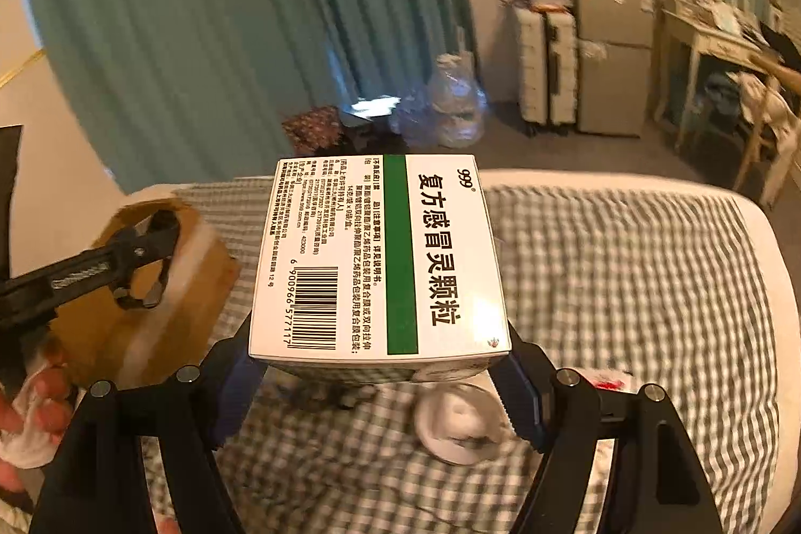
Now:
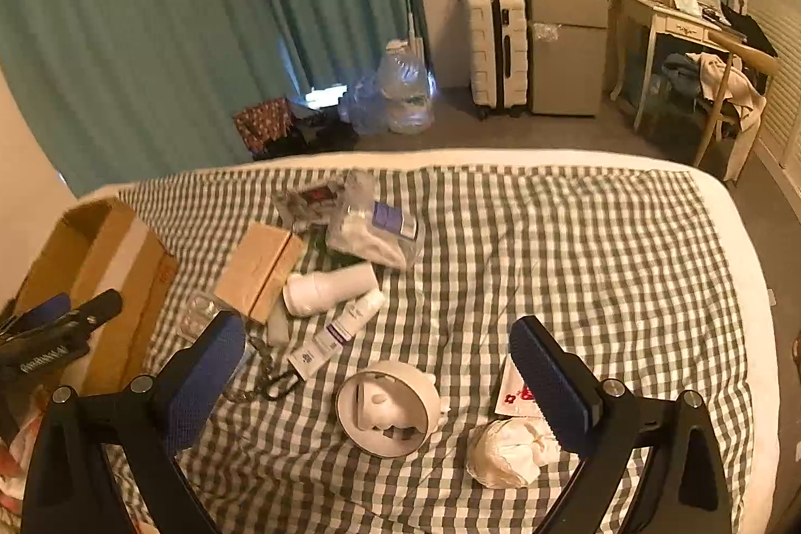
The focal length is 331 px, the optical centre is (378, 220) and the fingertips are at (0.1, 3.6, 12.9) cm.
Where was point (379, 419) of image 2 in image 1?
[456, 429]
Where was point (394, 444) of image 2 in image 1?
[467, 453]
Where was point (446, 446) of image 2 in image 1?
[514, 455]
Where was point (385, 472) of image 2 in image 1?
[457, 479]
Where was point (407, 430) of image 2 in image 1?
[480, 440]
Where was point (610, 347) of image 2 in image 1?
[662, 363]
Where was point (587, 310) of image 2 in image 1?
[643, 329]
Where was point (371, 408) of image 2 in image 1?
[449, 418]
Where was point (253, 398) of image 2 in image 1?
[325, 407]
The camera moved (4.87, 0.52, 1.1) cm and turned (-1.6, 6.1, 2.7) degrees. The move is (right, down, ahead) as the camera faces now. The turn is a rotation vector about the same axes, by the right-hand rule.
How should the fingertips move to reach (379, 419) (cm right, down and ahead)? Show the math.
Same point in image 1: (456, 429)
Lens distortion: too large to triangulate
Depth ≈ 23.6 cm
Right of the camera ≈ 0.1 cm
Down from the camera ≈ 16.2 cm
From the fingertips = (right, down, depth) − fingertips = (0.1, 16.2, 23.6) − (0.1, 3.6, 12.9) = (0.0, 12.6, 10.7) cm
If I closed now, would that point be between the fingertips? no
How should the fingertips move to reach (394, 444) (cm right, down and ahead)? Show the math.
Same point in image 1: (467, 453)
Lens distortion: too large to triangulate
Depth ≈ 23.1 cm
Right of the camera ≈ 1.4 cm
Down from the camera ≈ 18.7 cm
From the fingertips = (right, down, depth) − fingertips = (1.4, 18.7, 23.1) − (0.1, 3.6, 12.9) = (1.3, 15.1, 10.2) cm
If I closed now, would that point be between the fingertips? no
